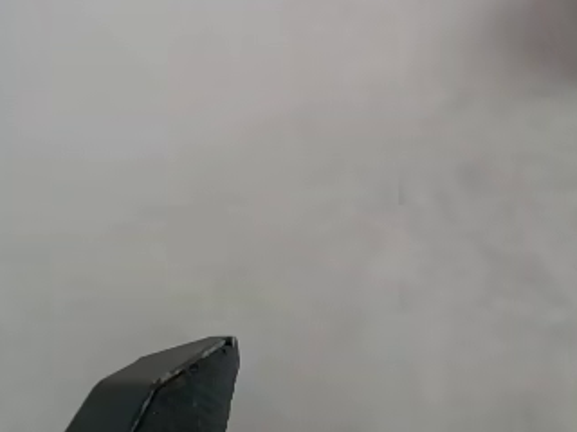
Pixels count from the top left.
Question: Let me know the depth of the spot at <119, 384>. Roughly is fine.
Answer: about 0.08 m

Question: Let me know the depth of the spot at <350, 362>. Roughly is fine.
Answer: about 0.17 m

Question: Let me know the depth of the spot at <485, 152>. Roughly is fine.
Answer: about 0.20 m

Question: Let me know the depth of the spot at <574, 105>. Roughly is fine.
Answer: about 0.20 m

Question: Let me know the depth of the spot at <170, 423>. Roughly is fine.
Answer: about 0.08 m

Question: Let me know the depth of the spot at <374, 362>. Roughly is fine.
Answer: about 0.17 m

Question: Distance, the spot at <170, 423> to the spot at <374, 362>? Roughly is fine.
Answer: about 0.10 m

